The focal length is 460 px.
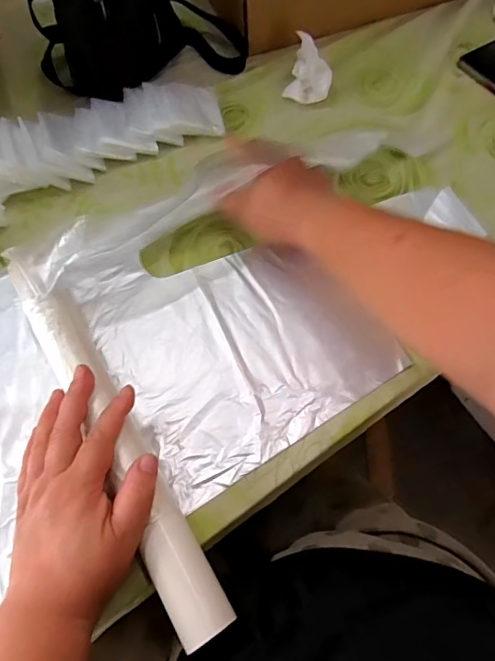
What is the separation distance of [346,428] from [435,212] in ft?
0.825

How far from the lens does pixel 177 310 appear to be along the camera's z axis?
0.452m

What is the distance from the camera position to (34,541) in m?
0.309

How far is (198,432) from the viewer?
400mm

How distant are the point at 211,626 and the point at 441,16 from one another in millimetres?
785

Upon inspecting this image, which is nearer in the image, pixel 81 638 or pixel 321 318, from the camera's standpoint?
pixel 81 638

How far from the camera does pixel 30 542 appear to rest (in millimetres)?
312

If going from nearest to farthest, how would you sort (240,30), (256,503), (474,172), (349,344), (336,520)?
(256,503)
(349,344)
(336,520)
(474,172)
(240,30)

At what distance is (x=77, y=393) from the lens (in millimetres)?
357

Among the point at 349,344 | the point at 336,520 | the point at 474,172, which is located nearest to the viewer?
the point at 349,344

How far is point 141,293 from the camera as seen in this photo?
46.2 cm

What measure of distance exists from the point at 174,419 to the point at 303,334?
144mm

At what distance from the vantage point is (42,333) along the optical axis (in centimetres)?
40.5

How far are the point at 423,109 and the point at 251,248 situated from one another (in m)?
0.289

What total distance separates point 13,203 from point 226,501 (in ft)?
1.282

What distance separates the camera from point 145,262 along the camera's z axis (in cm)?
47.6

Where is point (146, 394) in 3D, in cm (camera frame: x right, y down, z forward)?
(-9.3, 5.8, 41.8)

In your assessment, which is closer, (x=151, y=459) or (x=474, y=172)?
(x=151, y=459)

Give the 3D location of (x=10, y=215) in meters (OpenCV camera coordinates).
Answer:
(-0.258, -0.124, 0.495)

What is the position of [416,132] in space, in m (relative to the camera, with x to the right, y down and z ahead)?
(0.199, -0.233, 0.538)

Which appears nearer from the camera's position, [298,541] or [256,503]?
[256,503]

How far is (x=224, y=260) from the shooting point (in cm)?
47.3

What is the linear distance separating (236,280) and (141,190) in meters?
0.168
